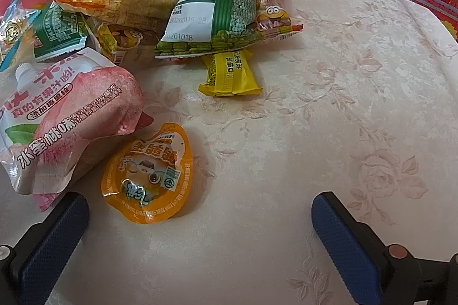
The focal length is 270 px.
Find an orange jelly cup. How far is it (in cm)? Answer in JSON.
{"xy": [149, 174], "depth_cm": 10.2}
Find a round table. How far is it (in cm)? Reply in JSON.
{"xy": [357, 130], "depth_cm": 13.5}
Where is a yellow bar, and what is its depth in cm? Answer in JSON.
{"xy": [231, 75], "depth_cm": 13.5}
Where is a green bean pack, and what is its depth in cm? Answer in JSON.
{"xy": [215, 15], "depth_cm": 12.5}
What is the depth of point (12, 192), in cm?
10.8
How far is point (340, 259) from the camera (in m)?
0.079
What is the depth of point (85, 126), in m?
0.100
